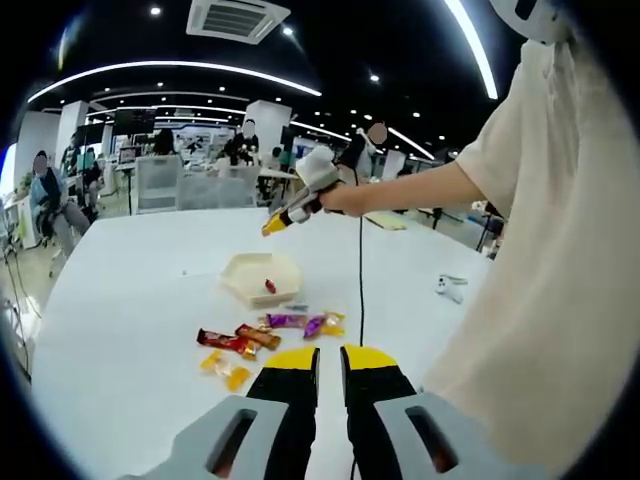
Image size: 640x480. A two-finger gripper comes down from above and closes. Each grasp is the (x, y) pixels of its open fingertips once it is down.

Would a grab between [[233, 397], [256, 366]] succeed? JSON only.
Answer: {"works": false, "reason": "slips"}

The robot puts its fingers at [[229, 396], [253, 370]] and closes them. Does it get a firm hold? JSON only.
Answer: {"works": false, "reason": "slips"}

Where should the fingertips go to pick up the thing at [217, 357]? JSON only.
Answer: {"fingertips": [[214, 386], [236, 357]]}

